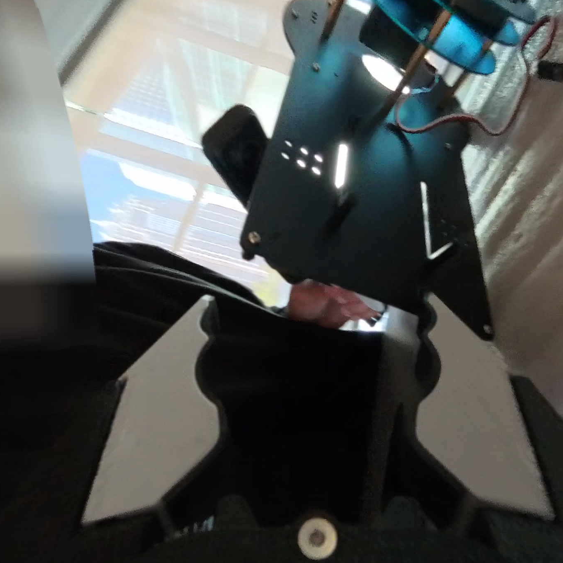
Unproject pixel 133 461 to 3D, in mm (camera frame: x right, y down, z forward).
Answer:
(-29, 37, 67)

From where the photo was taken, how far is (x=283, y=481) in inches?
10.63

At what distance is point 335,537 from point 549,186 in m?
0.175

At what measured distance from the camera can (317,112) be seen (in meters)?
0.200

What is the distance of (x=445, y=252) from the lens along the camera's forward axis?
0.521 feet

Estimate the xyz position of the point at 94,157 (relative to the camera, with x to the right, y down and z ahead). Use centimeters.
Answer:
(-106.6, -68.8, 222.6)

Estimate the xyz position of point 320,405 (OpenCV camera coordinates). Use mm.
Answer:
(39, 124, 310)

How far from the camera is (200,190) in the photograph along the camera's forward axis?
2.257 meters

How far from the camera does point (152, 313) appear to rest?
33.4 centimetres

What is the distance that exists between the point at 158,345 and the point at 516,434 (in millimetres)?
98

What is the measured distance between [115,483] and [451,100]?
0.331 meters

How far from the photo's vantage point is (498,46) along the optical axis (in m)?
0.258

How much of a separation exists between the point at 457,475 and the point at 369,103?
0.746 ft

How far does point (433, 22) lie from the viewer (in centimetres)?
20.5

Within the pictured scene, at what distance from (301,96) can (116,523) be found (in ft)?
0.684

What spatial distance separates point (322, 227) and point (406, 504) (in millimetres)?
120

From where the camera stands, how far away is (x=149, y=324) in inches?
12.66

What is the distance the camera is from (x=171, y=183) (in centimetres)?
223.5
